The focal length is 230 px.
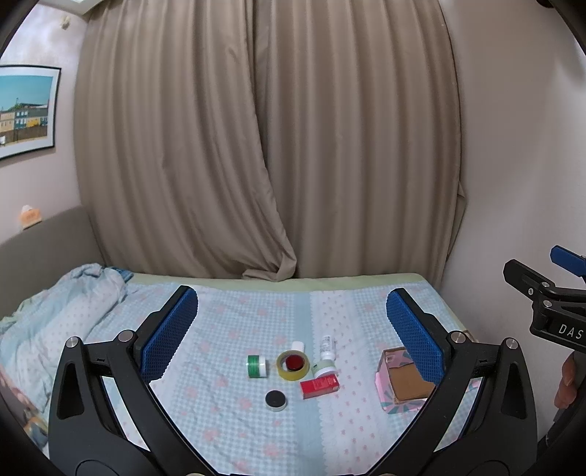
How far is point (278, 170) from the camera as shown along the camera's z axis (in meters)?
0.950

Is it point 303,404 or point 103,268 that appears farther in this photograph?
point 103,268

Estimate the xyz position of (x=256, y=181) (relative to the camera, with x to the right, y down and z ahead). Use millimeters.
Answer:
(-150, -176, 899)

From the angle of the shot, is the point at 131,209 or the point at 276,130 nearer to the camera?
the point at 276,130

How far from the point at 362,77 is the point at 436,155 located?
1.632ft

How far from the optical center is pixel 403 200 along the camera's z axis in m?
1.008

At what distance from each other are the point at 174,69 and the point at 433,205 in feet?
4.677

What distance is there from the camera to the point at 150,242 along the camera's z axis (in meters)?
1.076

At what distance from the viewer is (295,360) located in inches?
23.04

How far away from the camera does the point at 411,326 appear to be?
0.084 meters

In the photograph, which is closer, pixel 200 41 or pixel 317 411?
pixel 317 411

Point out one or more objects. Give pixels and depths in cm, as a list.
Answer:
- green jar (255, 365): 54.3 cm
- pale green-lidded jar (324, 367): 53.0 cm
- black-lidded jar (275, 399): 45.2 cm
- empty pink cardboard box (401, 383): 47.9 cm
- white bottle (327, 347): 62.1 cm
- yellow tape roll (292, 365): 57.1 cm

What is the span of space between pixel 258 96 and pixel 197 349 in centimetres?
103.3

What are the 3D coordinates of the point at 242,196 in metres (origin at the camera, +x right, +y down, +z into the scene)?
(-0.217, -0.121, 0.944)

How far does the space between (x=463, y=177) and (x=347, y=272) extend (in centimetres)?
76.8

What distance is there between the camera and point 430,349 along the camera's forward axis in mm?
66

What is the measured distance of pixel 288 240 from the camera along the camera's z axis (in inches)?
41.45

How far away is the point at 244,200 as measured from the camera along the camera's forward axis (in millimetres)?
950
